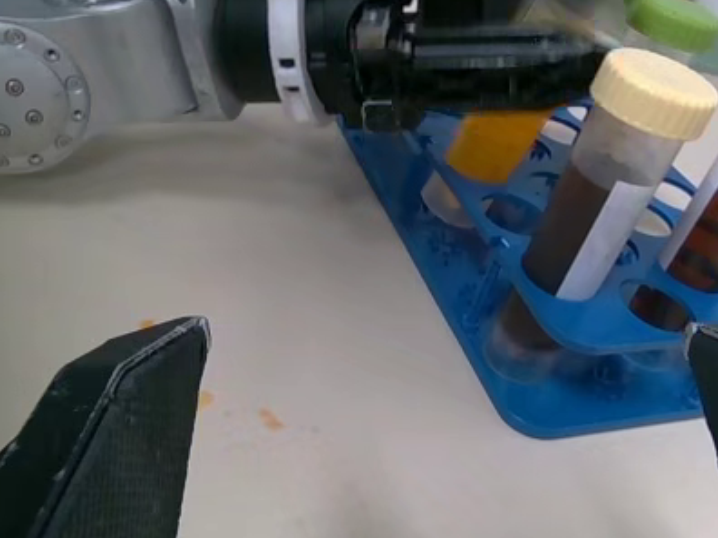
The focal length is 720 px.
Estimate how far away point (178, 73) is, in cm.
26.2
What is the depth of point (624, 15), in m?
0.251
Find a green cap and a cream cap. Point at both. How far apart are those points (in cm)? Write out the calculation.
Green cap: pixel (668, 19), depth ≈ 26.4 cm
Cream cap: pixel (642, 87), depth ≈ 19.4 cm
Offset across the image ≈ 5.9 cm
Depth offset = 26.4 − 19.4 = 7.0 cm
Total distance = √(offset across the image² + depth offset²) = √(5.9² + 7.0²) = 9.2 cm
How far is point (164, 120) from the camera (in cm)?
27.4
